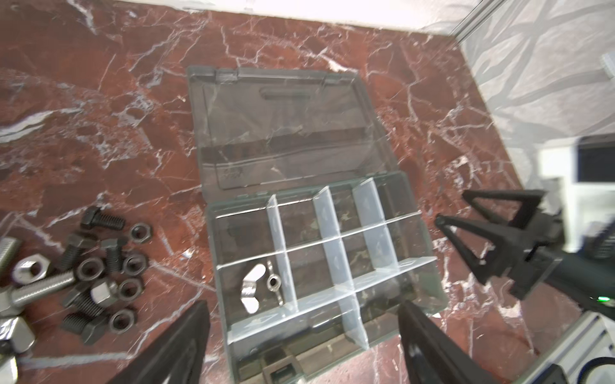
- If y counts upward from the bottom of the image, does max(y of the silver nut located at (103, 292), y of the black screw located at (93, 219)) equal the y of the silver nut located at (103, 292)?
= no
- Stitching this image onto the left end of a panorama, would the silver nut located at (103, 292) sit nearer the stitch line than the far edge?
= no
